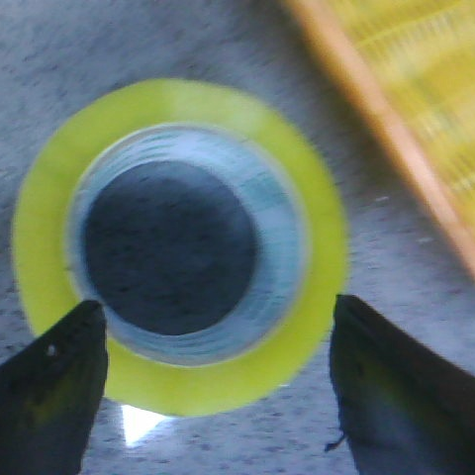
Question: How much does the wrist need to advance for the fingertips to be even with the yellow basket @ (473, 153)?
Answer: Approximately 12.3 cm

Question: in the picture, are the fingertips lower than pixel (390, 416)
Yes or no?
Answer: No

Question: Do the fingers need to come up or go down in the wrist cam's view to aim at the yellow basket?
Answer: Up

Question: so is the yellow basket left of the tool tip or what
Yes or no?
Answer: No

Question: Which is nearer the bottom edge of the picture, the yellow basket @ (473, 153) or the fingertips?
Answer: The fingertips

